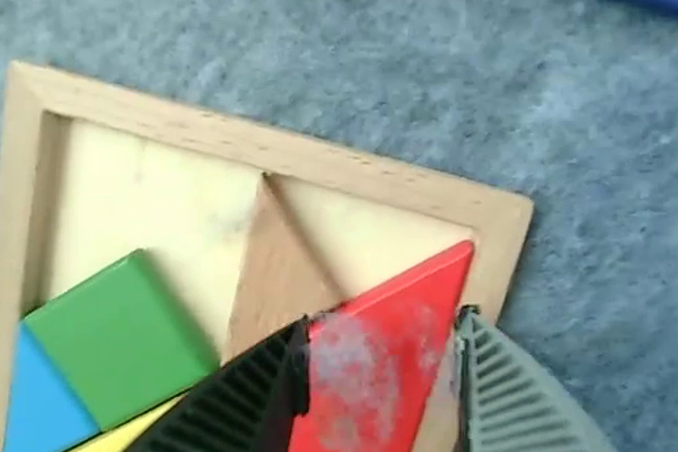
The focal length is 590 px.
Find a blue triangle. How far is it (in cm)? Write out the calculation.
Position in the image: (49, 421)
Edges: (9, 401), (86, 410)
Apparent size = √((86 − 9)² + (410 − 401)²) = 78 px
Real size ≈ 2.1 cm
Depth = focal length × real size ÷ apparent size = 590 × 2.1 ÷ 78 = 15.9 cm
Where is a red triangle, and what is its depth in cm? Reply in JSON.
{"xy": [376, 351], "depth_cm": 13.8}
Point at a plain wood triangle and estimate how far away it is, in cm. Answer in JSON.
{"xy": [285, 285], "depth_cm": 14.2}
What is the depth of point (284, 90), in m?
0.14
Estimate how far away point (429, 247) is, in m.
0.14
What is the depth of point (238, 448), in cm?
9.3
